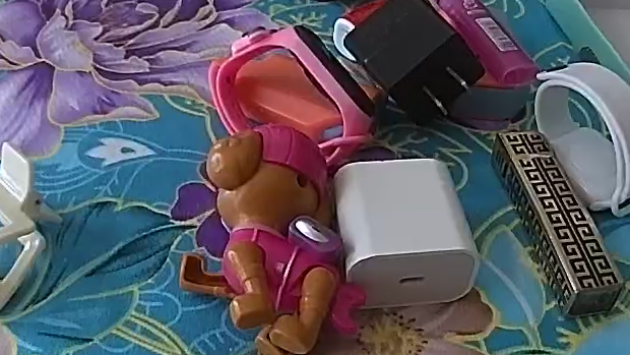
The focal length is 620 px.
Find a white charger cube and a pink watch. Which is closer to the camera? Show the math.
White charger cube: at (405, 233), depth ≈ 18.6 cm
Pink watch: at (297, 91), depth ≈ 24.7 cm
Comparison: 18.6 < 24.7
Answer: white charger cube
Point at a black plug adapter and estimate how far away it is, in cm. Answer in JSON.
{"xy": [424, 55], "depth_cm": 22.9}
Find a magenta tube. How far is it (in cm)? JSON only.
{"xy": [480, 30], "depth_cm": 25.4}
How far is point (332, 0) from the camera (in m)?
0.325
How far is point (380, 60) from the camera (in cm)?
24.6
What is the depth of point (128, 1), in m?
0.345
